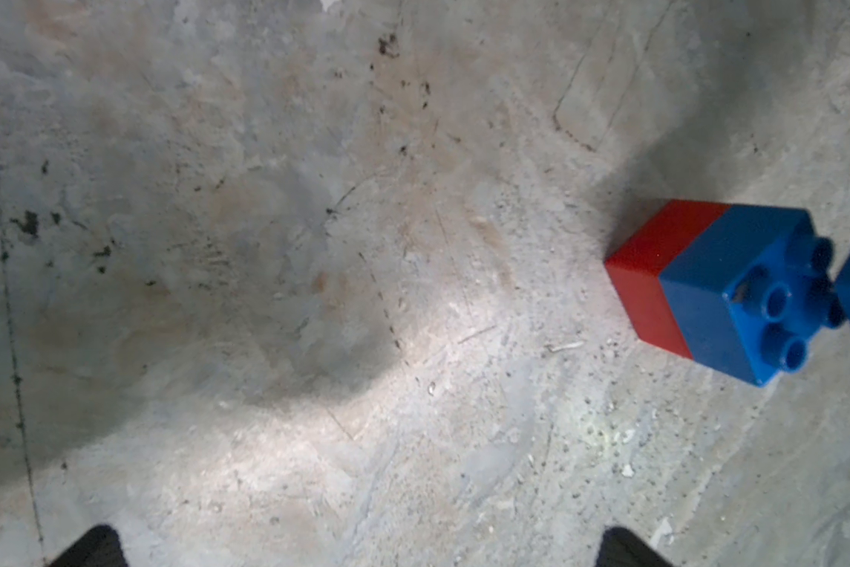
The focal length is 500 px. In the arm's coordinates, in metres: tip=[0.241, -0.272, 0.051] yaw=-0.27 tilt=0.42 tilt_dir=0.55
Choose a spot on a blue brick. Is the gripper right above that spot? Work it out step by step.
Blue brick: at (747, 284)
Where the gripper would land: (313, 433)
Gap right in the picture ≈ 0.101 m
Gap up in the picture ≈ 0.039 m
Picture right, in the arm's axes = (cos(yaw), sin(yaw)) = (cos(-0.27), sin(-0.27)) = (0.964, -0.267)
Picture up, in the arm's axes = (-sin(yaw), cos(yaw)) = (0.267, 0.964)
Move = gap right × picture right + gap up × picture up = 0.101 × (0.964, -0.267) + 0.039 × (0.267, 0.964) = (0.108, 0.011) m
Goal = tip + move = (0.241, -0.272) + (0.108, 0.011) = (0.349, -0.261) m
Distance to move = √(0.108² + 0.011²) = 0.109 m
Lined up (within 0.02 m)? 0.109 ≥ 0.02, so no
